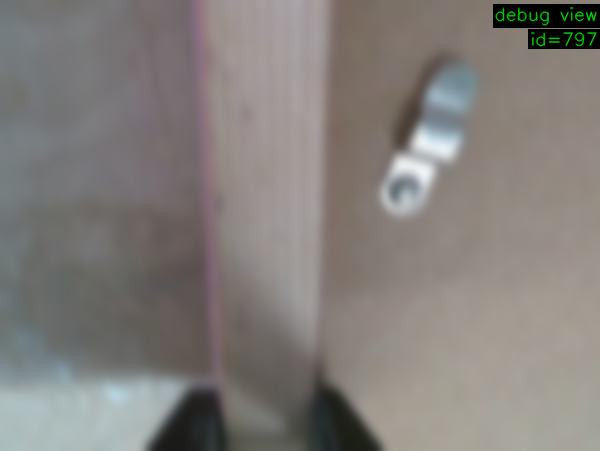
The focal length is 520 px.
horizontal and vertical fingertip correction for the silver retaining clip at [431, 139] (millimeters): 27 right, then 49 up
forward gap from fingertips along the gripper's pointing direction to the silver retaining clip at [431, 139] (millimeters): 10
